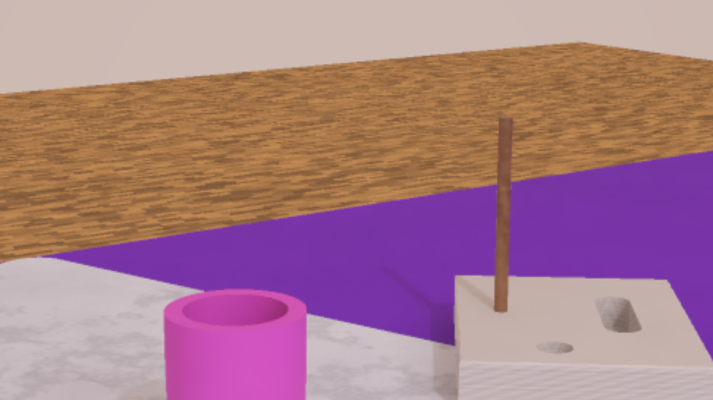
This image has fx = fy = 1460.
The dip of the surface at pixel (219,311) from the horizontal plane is 90 deg.
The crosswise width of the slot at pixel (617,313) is 1.1 centimetres.
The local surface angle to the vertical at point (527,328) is 90 deg.
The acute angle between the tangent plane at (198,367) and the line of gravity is 0 deg.
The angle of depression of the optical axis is 13 deg.
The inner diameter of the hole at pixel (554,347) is 1.1 centimetres.
